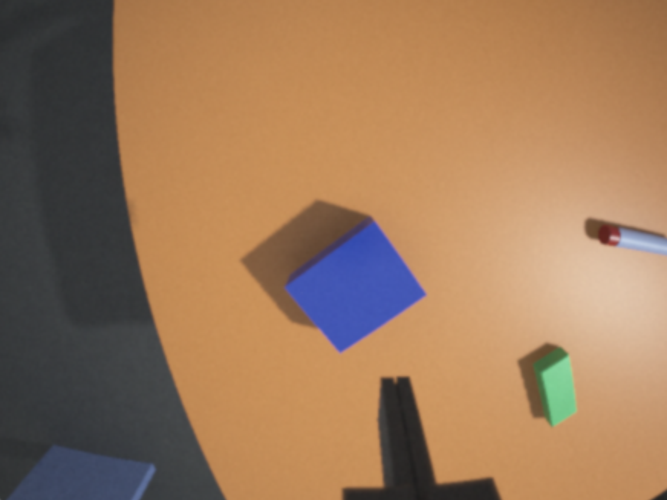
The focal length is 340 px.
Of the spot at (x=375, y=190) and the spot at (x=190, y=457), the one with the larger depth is the spot at (x=190, y=457).
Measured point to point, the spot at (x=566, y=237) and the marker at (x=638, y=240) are 7.6 centimeters apart.
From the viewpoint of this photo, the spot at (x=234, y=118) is 21.2 centimeters away.
